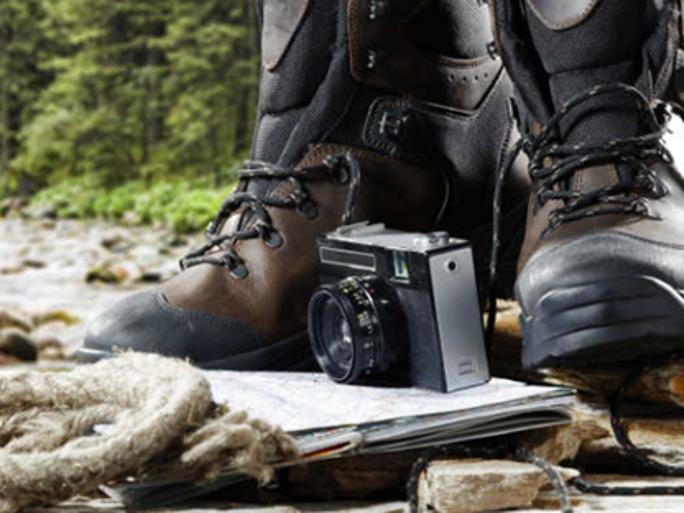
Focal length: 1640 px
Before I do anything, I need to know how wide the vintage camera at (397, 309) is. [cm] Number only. 9.7
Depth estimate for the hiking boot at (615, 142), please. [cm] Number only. 84.3
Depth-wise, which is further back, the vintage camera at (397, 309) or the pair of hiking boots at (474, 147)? pair of hiking boots
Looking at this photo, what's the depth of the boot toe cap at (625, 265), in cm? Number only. 79.0
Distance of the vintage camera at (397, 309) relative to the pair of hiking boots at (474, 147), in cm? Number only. 17.0
